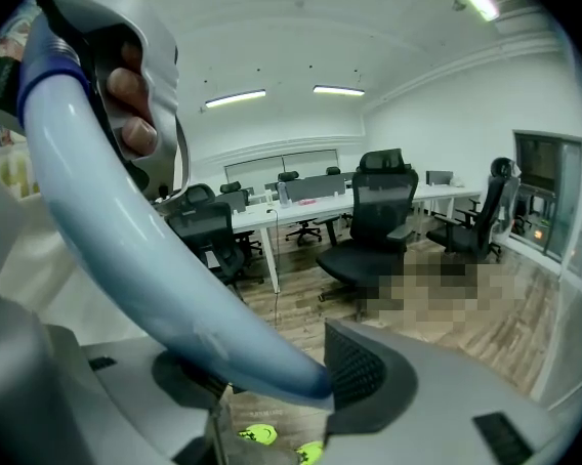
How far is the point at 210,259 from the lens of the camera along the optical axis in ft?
4.352

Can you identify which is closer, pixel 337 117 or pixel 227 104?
pixel 227 104

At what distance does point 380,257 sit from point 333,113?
4.977m

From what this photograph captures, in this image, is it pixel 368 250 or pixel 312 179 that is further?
pixel 312 179

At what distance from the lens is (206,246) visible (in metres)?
1.280

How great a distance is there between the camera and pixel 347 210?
1.469 meters

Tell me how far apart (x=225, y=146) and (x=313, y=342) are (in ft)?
16.649

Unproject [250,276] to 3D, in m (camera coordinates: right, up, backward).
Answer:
(-0.576, -0.621, -2.103)

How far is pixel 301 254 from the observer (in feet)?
8.248

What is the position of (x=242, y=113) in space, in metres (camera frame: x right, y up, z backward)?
(-1.329, 3.464, -3.769)

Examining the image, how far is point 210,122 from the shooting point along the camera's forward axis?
3.673m

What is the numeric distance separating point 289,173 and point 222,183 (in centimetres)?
273.2

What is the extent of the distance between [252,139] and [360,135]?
135.94 inches

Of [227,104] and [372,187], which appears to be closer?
[372,187]

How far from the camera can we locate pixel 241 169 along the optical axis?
490.5 cm

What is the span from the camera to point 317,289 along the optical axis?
65.75 inches

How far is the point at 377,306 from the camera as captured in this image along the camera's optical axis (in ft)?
4.191
